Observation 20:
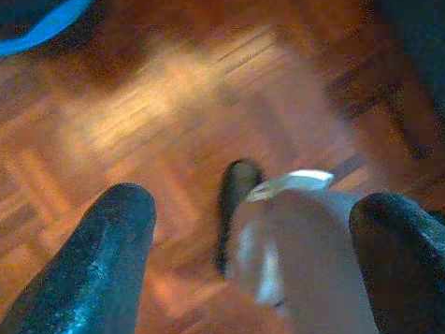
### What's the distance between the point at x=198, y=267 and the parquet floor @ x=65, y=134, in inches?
12.3 inches.

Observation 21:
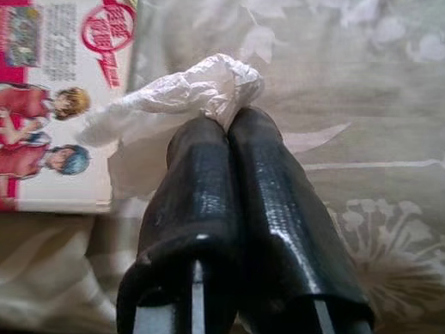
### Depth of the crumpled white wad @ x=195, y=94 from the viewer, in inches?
3.8 inches.

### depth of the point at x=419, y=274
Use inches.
7.3 inches.

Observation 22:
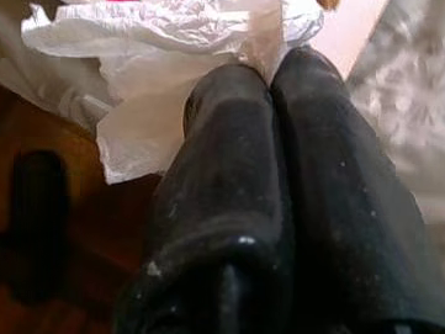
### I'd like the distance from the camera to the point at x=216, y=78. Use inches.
3.3 inches.

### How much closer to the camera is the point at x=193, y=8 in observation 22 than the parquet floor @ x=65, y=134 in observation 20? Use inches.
20.7 inches.

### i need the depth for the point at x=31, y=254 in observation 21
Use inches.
7.7 inches.

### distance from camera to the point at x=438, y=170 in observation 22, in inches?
9.9 inches.

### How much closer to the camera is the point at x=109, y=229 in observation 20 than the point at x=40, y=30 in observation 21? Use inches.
5.8 inches.

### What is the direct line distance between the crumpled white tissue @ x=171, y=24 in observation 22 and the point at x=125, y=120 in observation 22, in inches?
1.2 inches.

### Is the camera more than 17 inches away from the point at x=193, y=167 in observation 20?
Yep.

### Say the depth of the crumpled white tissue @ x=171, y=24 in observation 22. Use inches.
3.9 inches.

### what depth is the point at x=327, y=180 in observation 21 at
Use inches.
7.6 inches.

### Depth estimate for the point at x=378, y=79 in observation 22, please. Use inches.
9.4 inches.

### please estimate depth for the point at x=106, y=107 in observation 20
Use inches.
24.6 inches.

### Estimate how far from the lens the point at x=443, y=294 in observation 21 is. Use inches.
7.3 inches.

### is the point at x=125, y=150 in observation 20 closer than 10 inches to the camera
Nope.

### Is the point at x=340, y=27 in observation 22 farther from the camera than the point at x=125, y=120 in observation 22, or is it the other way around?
The point at x=340, y=27 in observation 22.

